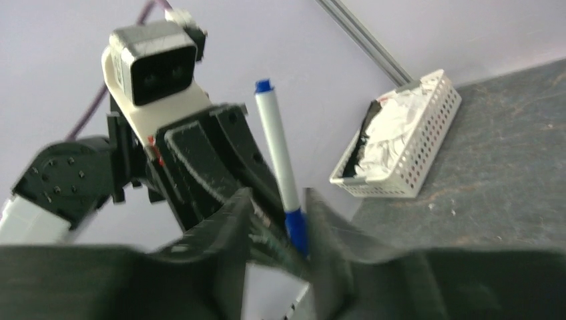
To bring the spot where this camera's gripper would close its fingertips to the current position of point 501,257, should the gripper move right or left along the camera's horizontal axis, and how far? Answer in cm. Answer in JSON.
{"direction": "right", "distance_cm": 2.7}

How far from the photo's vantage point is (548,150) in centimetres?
40.3

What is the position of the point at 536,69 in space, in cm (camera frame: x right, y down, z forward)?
(46.2, -16.5, 51.7)

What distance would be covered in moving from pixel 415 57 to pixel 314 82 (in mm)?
257

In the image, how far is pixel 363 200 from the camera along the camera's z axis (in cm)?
68.2

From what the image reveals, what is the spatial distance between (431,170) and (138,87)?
0.549 metres

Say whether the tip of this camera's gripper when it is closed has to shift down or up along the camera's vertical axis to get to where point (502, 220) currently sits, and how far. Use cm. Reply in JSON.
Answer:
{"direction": "down", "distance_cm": 6.5}

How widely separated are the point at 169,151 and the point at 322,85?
1.988ft

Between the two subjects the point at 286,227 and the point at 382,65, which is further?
the point at 382,65

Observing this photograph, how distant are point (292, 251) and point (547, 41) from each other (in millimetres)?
625

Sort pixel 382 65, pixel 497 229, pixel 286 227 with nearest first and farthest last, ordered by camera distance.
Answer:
pixel 286 227 < pixel 497 229 < pixel 382 65

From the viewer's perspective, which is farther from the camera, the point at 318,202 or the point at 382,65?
the point at 382,65

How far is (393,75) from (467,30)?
0.224 m

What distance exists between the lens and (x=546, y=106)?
45.3cm

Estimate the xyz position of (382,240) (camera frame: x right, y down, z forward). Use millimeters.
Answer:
(192, 151, 546)

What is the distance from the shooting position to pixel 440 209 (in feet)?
1.592

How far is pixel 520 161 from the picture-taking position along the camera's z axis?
0.426 meters

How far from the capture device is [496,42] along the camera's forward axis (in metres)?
0.558

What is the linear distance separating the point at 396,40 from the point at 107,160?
70.1 centimetres

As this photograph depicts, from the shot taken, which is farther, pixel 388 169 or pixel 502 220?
pixel 388 169

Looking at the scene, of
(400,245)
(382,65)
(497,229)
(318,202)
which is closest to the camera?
(318,202)

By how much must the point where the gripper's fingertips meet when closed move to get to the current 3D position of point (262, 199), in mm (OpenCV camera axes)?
(-10, 8, 35)

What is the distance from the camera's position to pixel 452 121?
60.7cm

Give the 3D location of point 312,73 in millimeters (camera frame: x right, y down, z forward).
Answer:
(78, -219, 722)

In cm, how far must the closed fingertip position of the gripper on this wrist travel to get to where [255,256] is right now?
6.6

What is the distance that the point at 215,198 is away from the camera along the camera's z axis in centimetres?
19.2

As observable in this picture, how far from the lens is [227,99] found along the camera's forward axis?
65.3 centimetres
